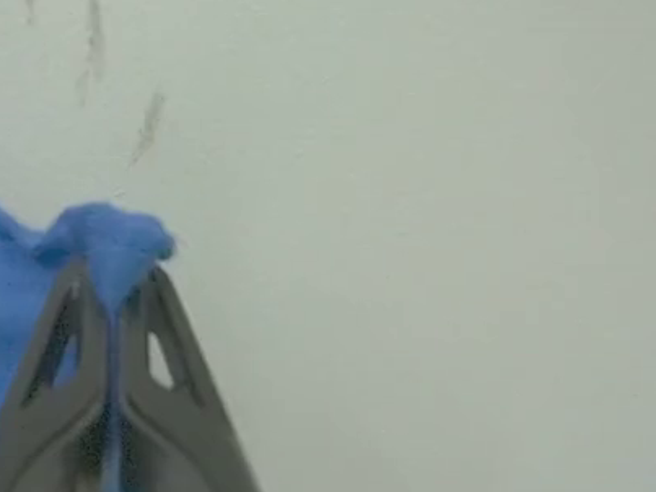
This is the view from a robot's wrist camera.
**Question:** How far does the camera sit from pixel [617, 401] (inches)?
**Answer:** The depth of pixel [617, 401] is 8.6 in.

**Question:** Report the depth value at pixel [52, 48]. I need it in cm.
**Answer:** Pixel [52, 48] has a depth from the camera of 15.2 cm.

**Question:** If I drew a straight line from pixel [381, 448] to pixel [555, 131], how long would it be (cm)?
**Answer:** Measured in 3D, the distance from pixel [381, 448] to pixel [555, 131] is 8.8 cm.

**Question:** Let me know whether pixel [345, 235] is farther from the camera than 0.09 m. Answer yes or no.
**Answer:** Yes

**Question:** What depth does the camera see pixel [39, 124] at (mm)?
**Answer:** Looking through the camera, pixel [39, 124] is about 158 mm away.

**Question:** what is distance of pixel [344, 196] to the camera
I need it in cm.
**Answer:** The depth of pixel [344, 196] is 17.9 cm.

